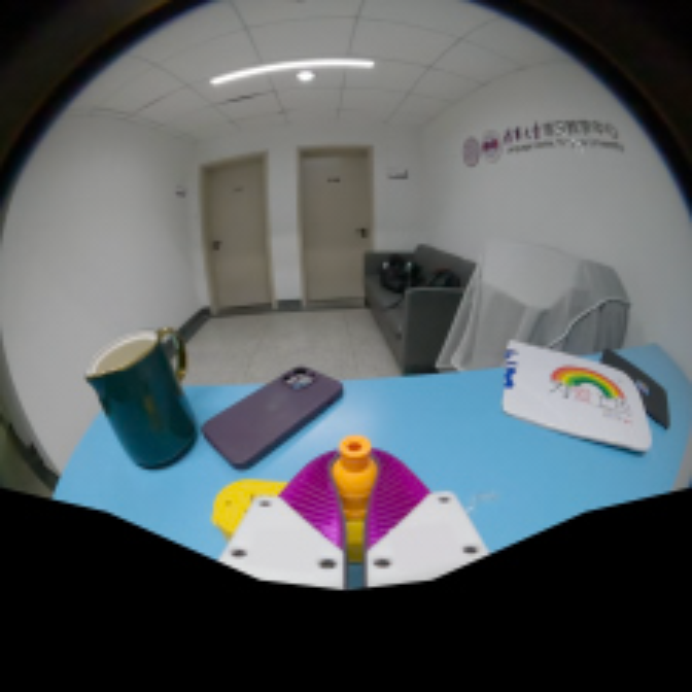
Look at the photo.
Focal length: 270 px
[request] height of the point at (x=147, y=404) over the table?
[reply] Approximately 7.4 centimeters.
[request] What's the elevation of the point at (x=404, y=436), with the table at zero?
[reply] Approximately 0.0 centimeters.
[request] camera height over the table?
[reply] Approximately 19.9 centimeters.
